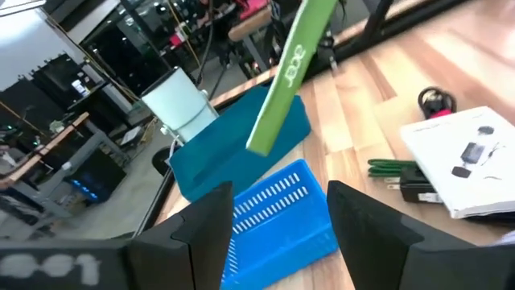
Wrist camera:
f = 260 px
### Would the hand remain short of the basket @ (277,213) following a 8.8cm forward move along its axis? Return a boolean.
true

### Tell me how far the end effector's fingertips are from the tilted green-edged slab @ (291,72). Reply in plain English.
About 7cm from the tilted green-edged slab @ (291,72).

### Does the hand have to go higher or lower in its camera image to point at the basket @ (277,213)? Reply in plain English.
The answer is down.

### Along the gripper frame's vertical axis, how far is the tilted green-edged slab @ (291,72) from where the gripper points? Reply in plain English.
Move the gripper 4cm up.

